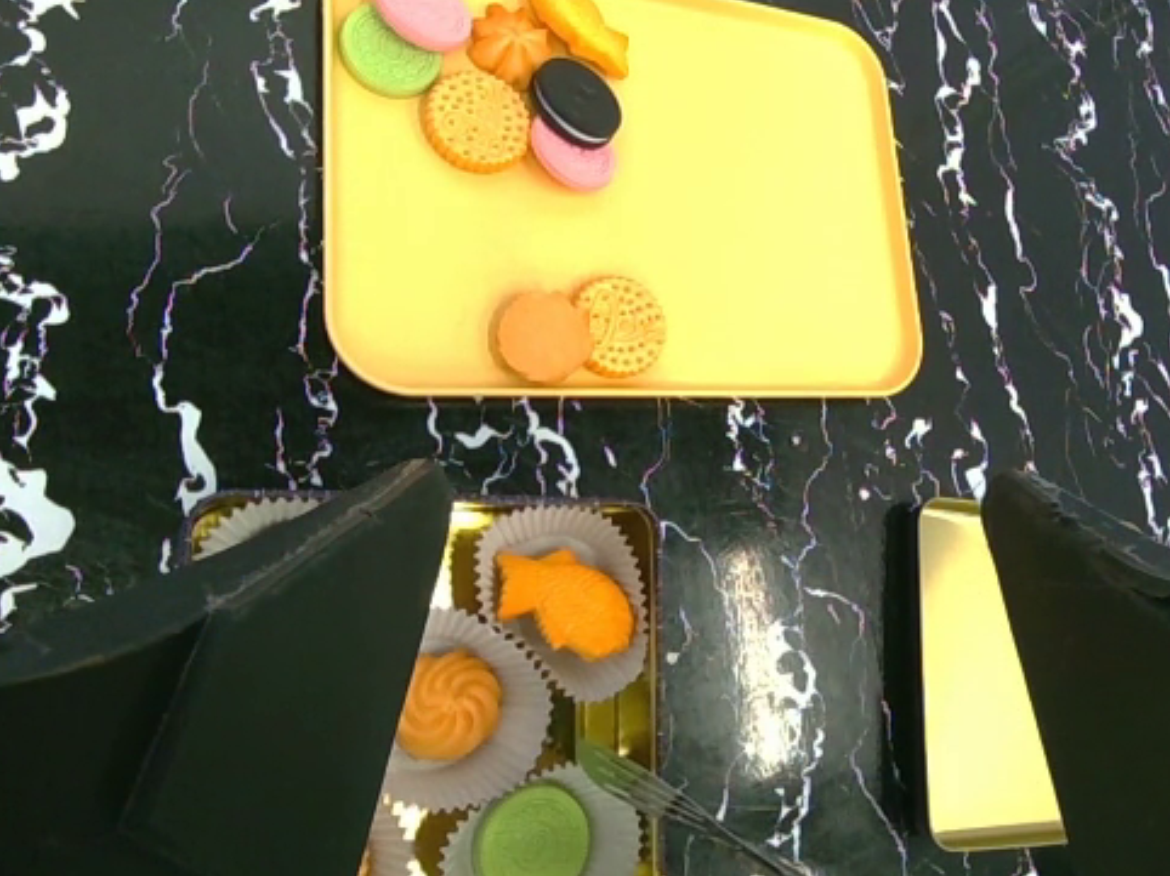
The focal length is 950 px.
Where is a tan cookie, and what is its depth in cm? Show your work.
Location: (625, 314)
Endpoints: (615, 278), (631, 374)
Apparent size = √((631 - 615)² + (374 - 278)²) = 97 px
True size ≈ 4.6 cm
Depth = focal length · true size / apparent size = 950 · 4.6 / 97 = 45.1 cm
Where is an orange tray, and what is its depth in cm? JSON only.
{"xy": [751, 205], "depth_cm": 50.3}
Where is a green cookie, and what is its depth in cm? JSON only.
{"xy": [389, 64], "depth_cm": 41.6}
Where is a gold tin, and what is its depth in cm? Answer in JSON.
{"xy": [620, 724], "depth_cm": 37.9}
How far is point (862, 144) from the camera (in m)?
0.552
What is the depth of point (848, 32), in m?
0.556
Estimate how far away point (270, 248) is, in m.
0.385
